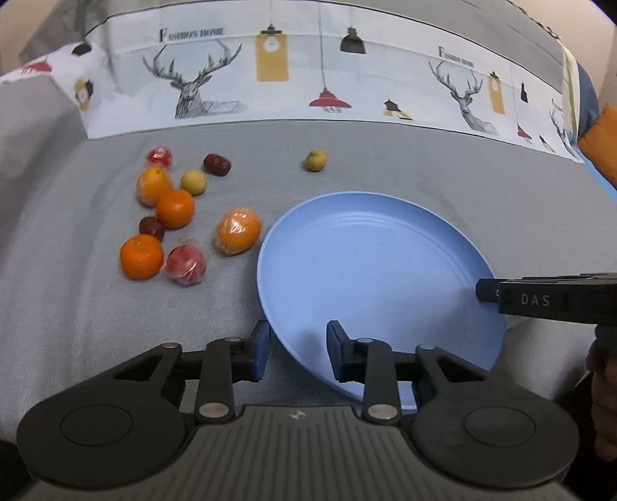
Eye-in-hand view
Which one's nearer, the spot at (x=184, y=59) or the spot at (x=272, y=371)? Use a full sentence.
Of the spot at (x=184, y=59) and the spot at (x=272, y=371), nearest the camera position is the spot at (x=272, y=371).
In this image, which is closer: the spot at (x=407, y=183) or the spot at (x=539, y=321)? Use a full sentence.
From the camera's viewpoint, the closer of the spot at (x=407, y=183) and the spot at (x=539, y=321) is the spot at (x=539, y=321).
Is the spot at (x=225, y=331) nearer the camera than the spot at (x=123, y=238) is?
yes
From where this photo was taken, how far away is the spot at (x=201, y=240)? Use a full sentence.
Seen from the camera, the spot at (x=201, y=240) lies at a depth of 24.1 centimeters.
